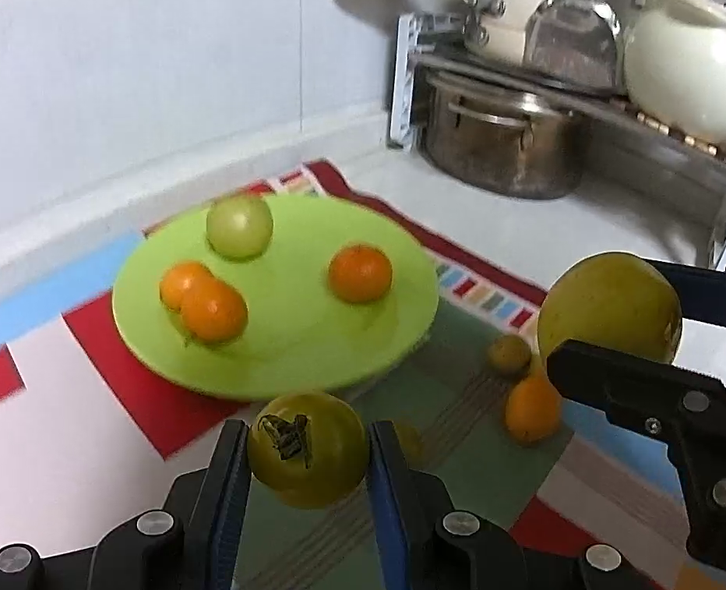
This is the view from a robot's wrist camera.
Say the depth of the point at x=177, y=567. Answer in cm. 6.6
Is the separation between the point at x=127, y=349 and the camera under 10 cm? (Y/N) N
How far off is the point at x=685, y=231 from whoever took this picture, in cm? 49.2
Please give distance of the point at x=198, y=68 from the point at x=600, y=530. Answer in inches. 16.8
